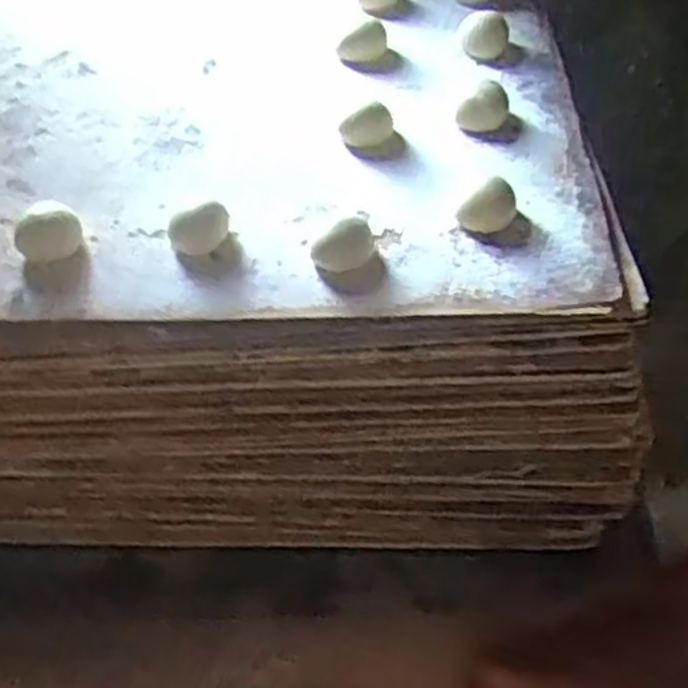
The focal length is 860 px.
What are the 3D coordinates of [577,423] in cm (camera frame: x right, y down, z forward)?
(13.0, 4.4, 47.5)

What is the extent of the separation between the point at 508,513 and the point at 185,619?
0.682 feet

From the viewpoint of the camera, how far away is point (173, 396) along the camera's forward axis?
460mm

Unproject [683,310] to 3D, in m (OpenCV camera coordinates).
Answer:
(0.424, -0.042, 1.069)

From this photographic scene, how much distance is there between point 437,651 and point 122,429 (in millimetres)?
220

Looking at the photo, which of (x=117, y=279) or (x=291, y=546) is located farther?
(x=291, y=546)

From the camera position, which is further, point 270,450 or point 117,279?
point 270,450

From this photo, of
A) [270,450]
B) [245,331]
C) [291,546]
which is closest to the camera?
[245,331]

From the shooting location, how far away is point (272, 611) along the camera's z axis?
1.703 ft

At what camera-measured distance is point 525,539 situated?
53.8 cm

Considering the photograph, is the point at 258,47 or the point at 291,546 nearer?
the point at 291,546

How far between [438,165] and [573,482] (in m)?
0.203

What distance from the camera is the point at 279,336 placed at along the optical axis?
0.431 metres

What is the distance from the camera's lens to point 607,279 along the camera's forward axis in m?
0.428

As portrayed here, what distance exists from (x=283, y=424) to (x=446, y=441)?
0.305 ft

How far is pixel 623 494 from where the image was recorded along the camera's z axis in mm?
507

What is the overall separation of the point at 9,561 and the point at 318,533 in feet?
0.674

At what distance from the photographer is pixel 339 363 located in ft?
1.460

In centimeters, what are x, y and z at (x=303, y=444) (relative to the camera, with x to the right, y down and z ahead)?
(-2.3, 5.8, 48.8)

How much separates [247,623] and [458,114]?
33.2 cm

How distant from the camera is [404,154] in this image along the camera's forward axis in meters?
0.516

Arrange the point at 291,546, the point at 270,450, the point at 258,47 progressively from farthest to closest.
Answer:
the point at 258,47 → the point at 291,546 → the point at 270,450

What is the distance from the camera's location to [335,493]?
0.519 m
